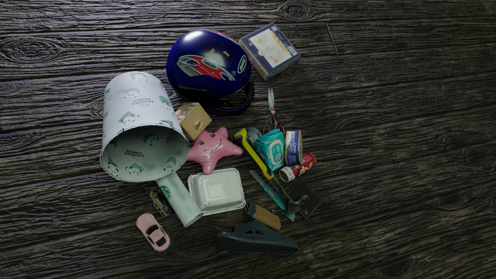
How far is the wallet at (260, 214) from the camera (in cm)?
111.9
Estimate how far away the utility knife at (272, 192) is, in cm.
118.6
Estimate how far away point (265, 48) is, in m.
1.354
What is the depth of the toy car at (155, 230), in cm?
102.5
